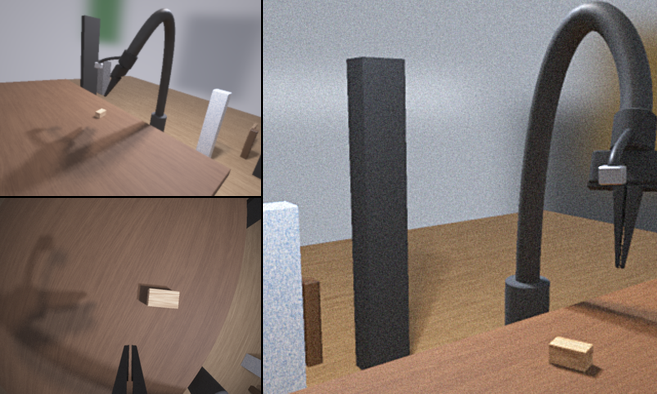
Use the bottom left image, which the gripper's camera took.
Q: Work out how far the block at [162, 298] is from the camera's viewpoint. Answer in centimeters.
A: about 23 centimetres
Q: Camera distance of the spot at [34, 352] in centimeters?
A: about 27 centimetres
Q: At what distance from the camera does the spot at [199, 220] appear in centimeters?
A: about 26 centimetres
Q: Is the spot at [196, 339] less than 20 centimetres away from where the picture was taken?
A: nope
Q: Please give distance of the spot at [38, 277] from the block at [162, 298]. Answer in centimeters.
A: about 29 centimetres
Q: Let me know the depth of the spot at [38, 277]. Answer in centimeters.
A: about 27 centimetres
